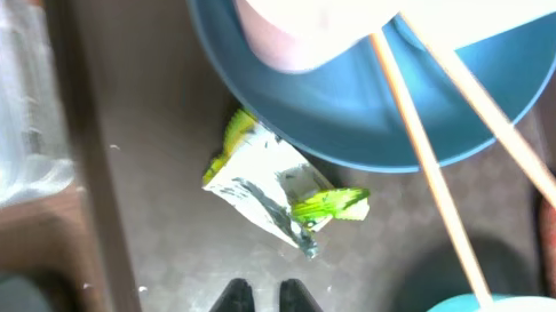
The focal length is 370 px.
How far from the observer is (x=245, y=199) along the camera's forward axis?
0.697ft

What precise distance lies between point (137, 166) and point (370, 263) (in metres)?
0.15

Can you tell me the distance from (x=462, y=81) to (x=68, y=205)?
227mm

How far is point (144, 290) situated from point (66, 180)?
0.255ft

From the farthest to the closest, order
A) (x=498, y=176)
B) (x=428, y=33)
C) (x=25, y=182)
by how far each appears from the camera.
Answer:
(x=498, y=176)
(x=428, y=33)
(x=25, y=182)

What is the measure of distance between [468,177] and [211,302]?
0.18 metres

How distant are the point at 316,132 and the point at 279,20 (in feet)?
0.28

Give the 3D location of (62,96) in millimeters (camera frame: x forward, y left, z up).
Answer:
(208, 124, 34)

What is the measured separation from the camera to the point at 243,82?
195 millimetres

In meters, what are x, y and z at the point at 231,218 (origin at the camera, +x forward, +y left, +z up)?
(0.220, 0.028, -0.038)

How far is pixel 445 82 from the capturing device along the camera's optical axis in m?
0.24

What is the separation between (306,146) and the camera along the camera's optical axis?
0.18 metres

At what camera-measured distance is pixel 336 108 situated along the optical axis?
23.2 centimetres

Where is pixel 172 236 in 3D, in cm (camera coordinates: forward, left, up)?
(21.4, 6.2, -4.7)

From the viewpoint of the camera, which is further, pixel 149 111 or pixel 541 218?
pixel 541 218

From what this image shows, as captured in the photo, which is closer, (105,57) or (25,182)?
(25,182)

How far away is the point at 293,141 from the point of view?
0.18m

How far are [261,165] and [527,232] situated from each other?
18.0 centimetres

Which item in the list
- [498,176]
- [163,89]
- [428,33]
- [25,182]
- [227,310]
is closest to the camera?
[227,310]

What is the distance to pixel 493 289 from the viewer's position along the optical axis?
9.42 inches

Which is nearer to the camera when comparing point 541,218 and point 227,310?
point 227,310

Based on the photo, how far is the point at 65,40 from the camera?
0.21 metres

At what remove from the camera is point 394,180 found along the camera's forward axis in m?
0.24
